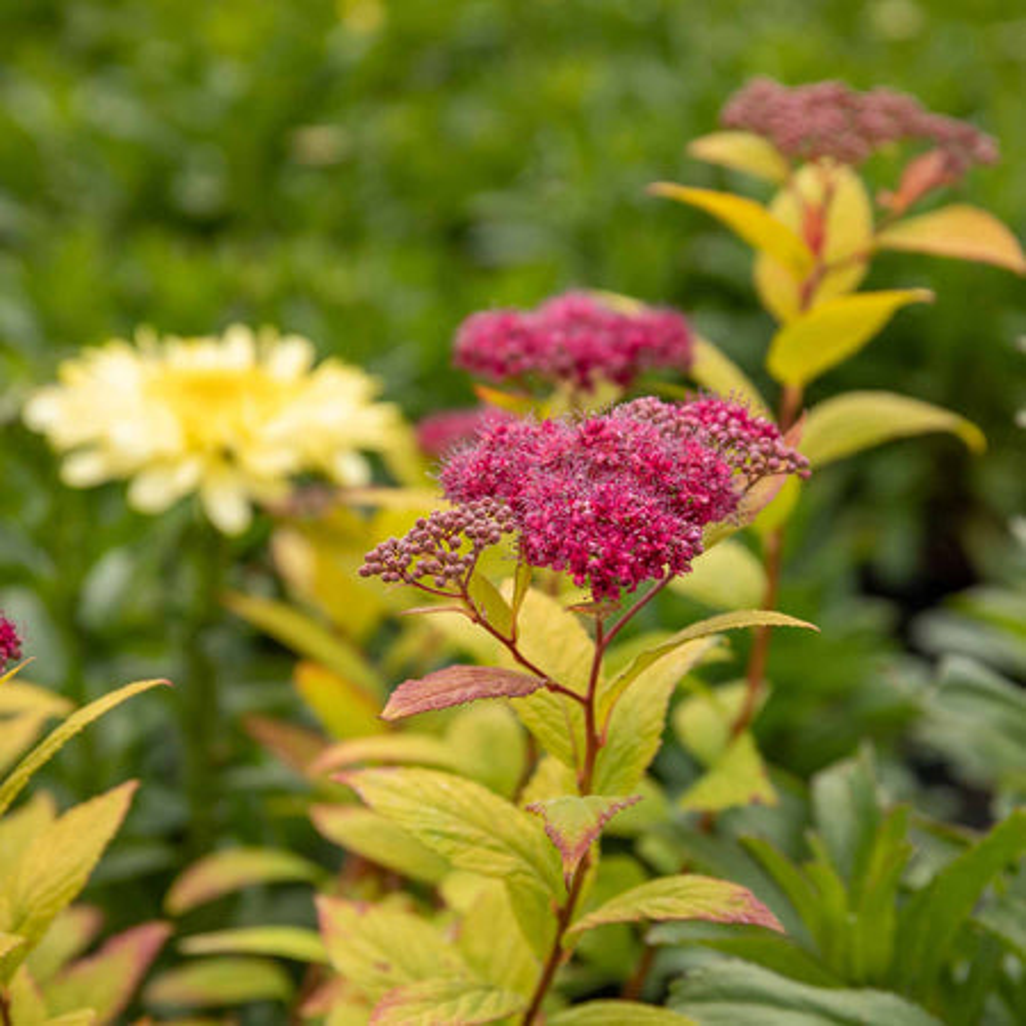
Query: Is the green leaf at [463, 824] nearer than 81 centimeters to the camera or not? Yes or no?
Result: yes
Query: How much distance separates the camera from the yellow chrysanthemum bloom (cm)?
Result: 55.4 centimeters
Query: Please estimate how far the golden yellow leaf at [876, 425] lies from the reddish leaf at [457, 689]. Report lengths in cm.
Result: 15.0 centimeters
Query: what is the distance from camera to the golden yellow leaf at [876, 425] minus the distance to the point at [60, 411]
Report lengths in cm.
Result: -9.3 centimeters
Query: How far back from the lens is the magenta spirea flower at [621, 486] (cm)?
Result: 33.7 centimeters
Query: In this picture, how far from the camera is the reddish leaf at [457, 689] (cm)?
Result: 34.2 centimeters
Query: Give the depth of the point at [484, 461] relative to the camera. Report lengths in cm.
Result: 34.5 centimeters
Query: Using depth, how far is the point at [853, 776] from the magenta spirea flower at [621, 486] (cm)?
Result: 17.2 centimeters
